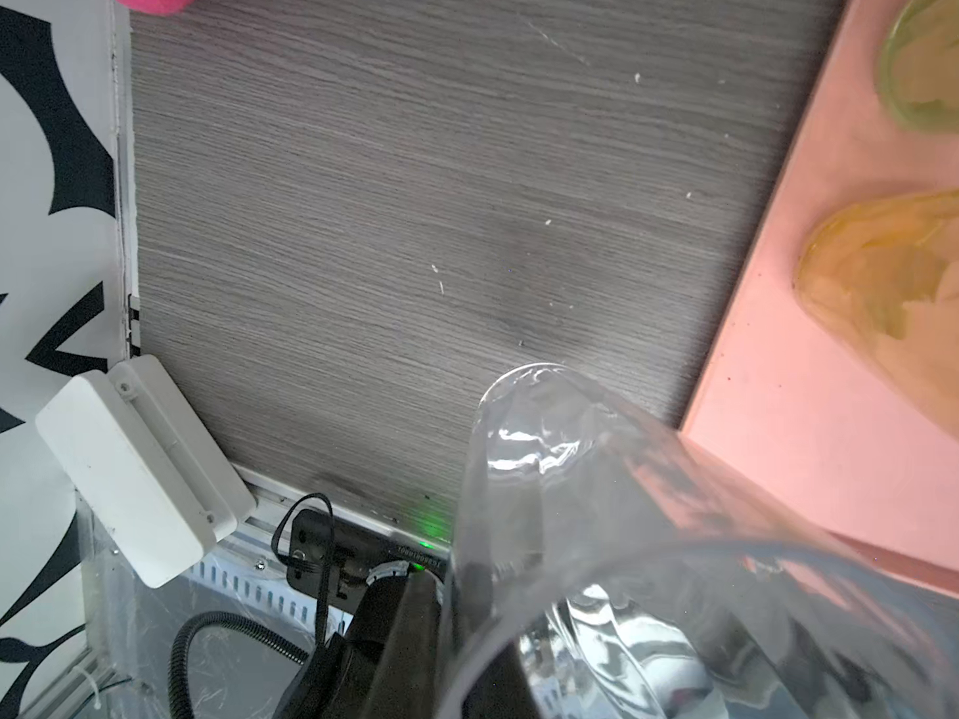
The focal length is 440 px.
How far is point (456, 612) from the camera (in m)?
0.092
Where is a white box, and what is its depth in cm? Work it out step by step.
Position in the image: (142, 463)
Endpoints: (82, 374), (207, 553)
Size in pixels = sqrt((207 - 82)^2 + (553 - 374)^2) = 218 px
Actual size: about 13.5 cm
Depth = focal length * actual size / size in pixels = 440 * 13.5 / 218 = 27.2 cm
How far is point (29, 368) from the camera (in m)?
0.329
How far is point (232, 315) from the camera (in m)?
0.304
